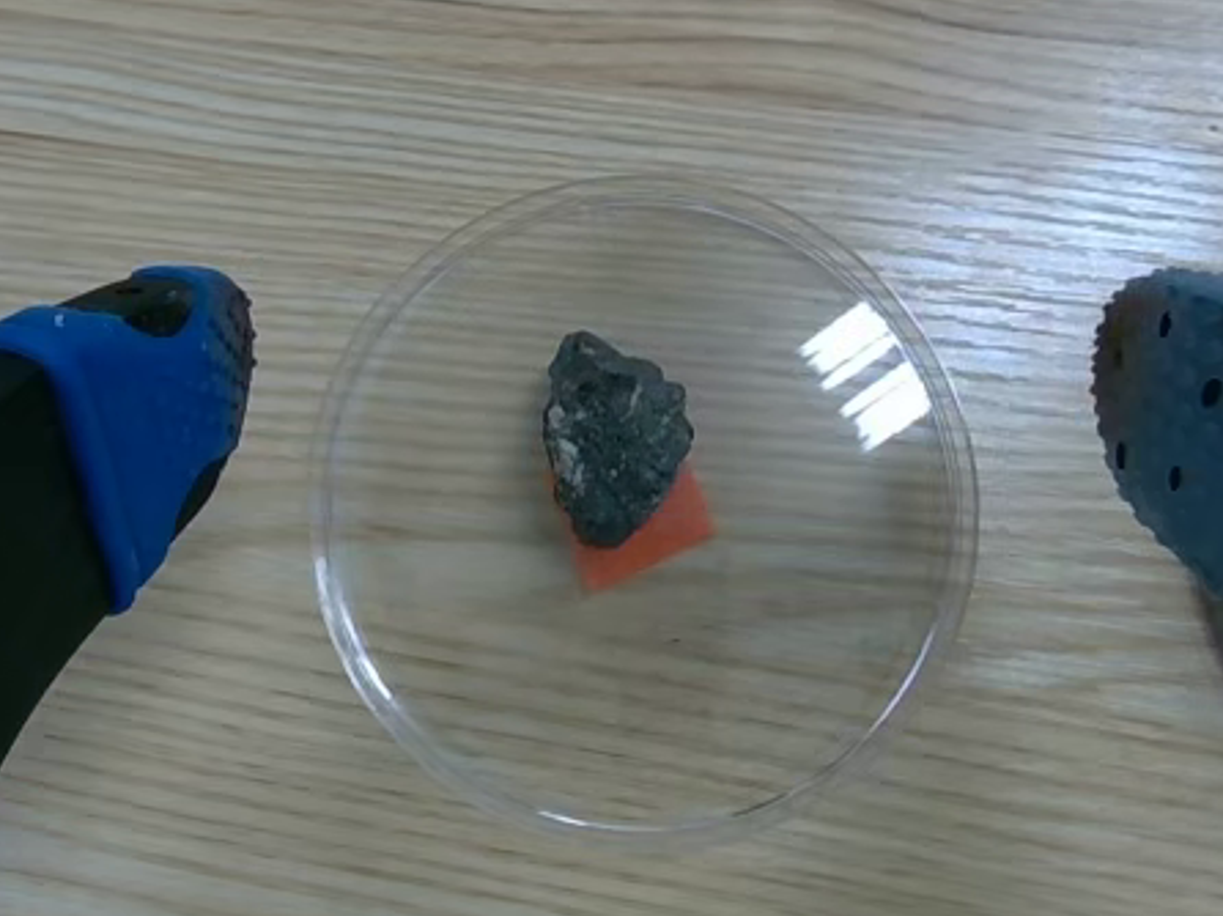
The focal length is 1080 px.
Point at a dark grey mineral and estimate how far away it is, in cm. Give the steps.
Pixel: (618, 434)
Edges: (567, 512), (643, 360)
Apparent span = sqrt((643 - 567)^2 + (512 - 360)^2) = 170 px
Physical span ≈ 2.5 cm
Distance = focal length * physical span / apparent span = 1080 * 2.5 / 170 = 15.9 cm
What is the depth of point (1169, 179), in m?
0.17
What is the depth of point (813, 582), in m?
0.16
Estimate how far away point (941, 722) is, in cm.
15.2
